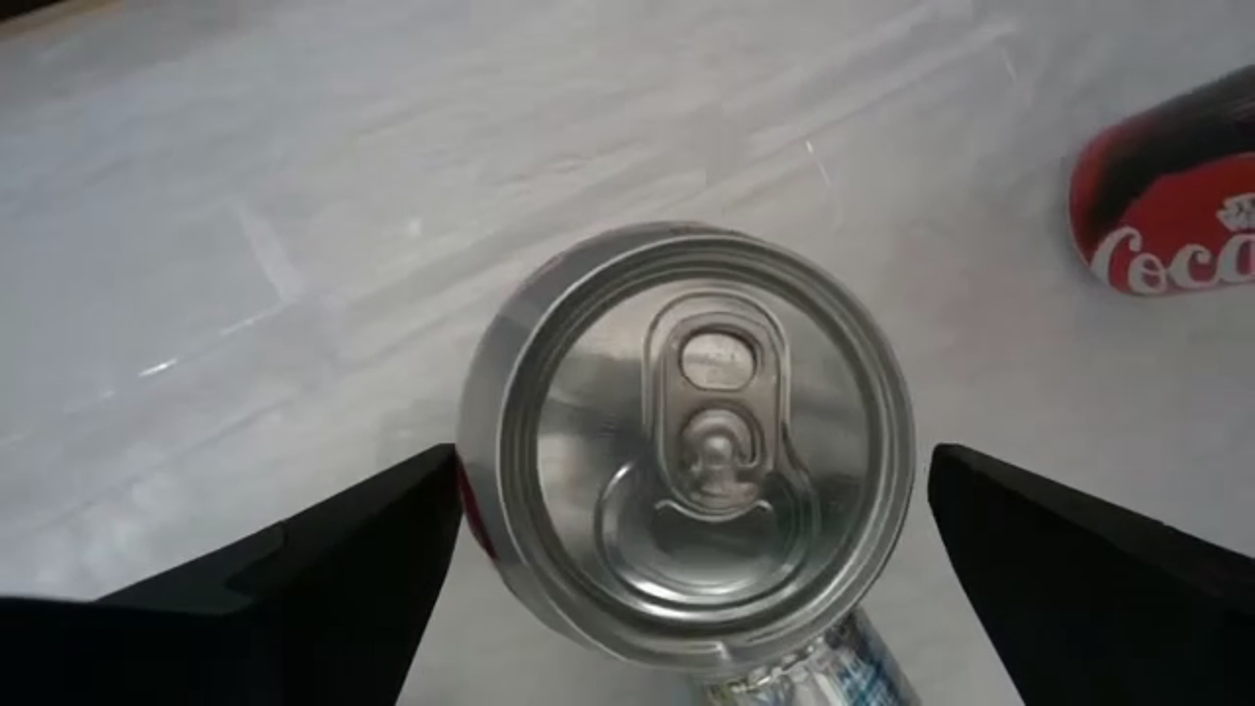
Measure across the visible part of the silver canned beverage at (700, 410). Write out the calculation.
Physical span ≈ 6.2 cm
Edges: (599, 648), (771, 246)
Span in pixels = sqrt((771 - 599)^2 + (648 - 246)^2) = 437 px
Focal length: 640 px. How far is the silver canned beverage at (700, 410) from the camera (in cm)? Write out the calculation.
Distance = focal length * physical span / span in pixels = 640 * 6.2 / 437 = 9.1 cm
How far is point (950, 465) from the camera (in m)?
0.100
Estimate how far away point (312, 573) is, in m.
0.067
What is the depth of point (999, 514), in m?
0.087
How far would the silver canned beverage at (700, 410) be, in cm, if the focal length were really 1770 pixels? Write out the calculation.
Distance = focal length * physical span / span in pixels = 1770 * 6.2 / 437 = 25.1 cm
